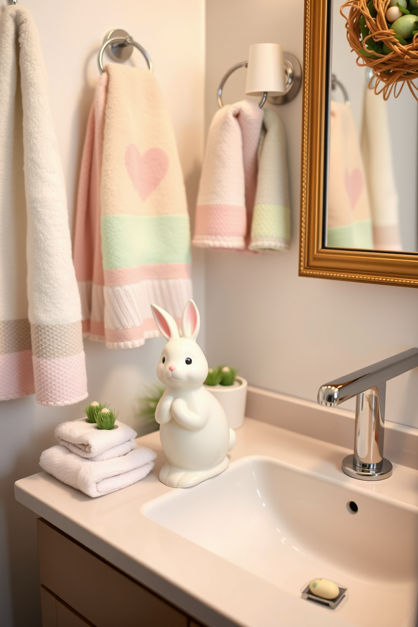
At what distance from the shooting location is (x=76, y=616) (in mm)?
859

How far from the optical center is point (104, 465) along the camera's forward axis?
0.89 m

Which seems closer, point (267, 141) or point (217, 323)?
point (267, 141)

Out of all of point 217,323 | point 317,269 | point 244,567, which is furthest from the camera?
point 217,323

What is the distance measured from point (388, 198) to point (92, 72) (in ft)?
2.01

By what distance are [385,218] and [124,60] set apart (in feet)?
1.99

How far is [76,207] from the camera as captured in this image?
1075 mm

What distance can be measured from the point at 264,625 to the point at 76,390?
0.49 meters

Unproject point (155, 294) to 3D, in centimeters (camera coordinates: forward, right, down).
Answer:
(112, -11, -4)

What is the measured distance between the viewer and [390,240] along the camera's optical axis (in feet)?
3.12

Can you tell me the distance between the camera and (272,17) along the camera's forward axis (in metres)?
1.11

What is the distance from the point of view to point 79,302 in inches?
37.3

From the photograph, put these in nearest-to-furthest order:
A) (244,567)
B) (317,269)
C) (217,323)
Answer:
(244,567), (317,269), (217,323)

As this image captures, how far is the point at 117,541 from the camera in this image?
0.76 metres

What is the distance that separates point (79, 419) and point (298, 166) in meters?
0.66

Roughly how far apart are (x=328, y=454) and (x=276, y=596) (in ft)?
1.40

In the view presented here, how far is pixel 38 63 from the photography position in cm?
88

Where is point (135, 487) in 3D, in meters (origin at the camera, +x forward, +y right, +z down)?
(0.91, -0.12, 0.29)

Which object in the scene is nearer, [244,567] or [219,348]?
[244,567]

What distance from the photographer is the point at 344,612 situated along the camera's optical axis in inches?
31.5

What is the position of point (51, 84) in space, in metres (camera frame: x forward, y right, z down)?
(1.00, -0.29, -0.42)

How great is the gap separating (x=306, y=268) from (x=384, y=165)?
236mm

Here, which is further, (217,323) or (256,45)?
(217,323)
